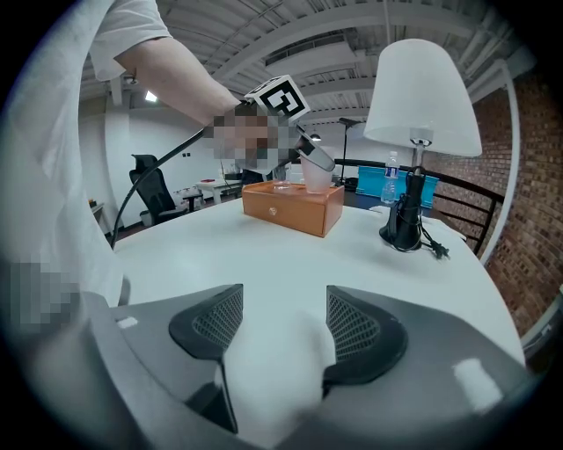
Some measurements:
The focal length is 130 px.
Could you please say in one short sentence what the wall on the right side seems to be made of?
The wall on the right seems to be made of brick.

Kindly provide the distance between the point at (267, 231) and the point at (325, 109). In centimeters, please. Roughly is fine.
Estimated: 534 cm.

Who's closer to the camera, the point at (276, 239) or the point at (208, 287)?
The point at (208, 287), it seems.

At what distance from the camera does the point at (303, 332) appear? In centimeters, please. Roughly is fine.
10 cm or so.

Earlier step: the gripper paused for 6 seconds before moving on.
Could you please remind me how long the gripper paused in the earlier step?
The gripper paused for 6 seconds.

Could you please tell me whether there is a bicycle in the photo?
No, there isn't.

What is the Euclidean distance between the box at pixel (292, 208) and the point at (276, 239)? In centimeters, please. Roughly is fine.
About 7 cm apart.

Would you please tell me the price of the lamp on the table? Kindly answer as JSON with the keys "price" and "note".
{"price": null, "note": "The price can't be told from the photo."}

